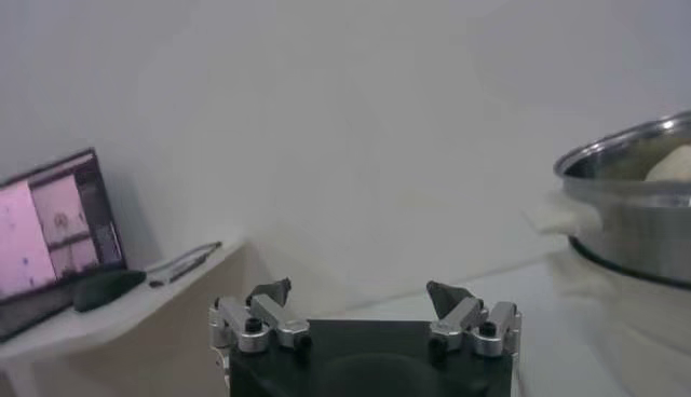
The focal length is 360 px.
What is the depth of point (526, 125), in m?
0.595
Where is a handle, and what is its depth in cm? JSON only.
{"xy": [559, 215], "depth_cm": 29.4}
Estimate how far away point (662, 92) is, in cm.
55.1
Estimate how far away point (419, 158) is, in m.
0.635
